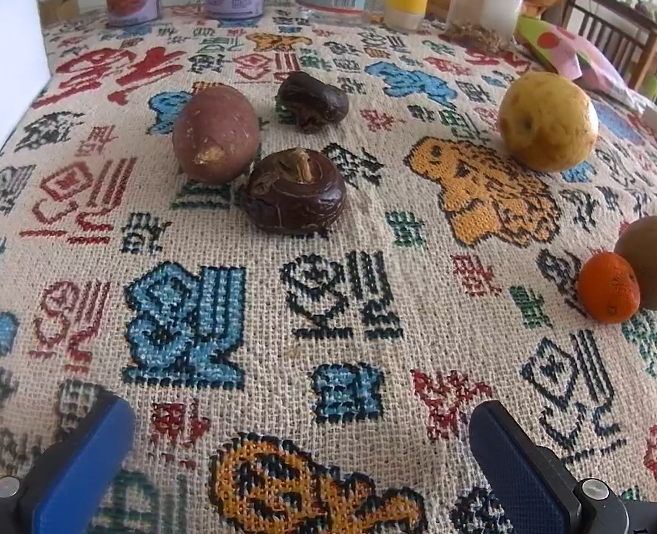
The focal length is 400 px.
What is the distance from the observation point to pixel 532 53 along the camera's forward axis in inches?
16.89

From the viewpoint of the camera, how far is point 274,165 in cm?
15.6

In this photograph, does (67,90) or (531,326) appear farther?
(67,90)

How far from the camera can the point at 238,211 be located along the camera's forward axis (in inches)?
6.55

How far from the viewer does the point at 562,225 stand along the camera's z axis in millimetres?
197

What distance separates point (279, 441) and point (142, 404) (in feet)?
0.141

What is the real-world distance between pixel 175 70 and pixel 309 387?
25.4 centimetres

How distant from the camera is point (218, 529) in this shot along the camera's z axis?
8.8 cm

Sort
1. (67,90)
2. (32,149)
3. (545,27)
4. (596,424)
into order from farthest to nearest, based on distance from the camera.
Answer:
(545,27)
(67,90)
(32,149)
(596,424)

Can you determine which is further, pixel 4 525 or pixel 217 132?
pixel 217 132

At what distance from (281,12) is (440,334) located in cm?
41.5

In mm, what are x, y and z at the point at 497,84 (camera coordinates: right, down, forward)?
(162, -173, 331)

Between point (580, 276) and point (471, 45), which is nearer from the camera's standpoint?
point (580, 276)

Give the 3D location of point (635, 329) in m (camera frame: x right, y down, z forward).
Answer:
(0.154, 0.028, 0.156)

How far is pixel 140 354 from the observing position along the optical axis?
0.388ft

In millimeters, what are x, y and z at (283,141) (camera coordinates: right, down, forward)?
(-23, -67, 206)

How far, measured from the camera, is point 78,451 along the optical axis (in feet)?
0.231

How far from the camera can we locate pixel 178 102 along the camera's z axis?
0.740 feet

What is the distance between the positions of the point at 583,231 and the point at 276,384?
18.9cm

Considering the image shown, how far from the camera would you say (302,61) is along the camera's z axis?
0.931ft

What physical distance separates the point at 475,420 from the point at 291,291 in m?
0.076

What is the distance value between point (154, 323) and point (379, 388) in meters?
0.078

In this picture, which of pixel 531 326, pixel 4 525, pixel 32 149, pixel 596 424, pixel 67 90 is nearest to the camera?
pixel 4 525
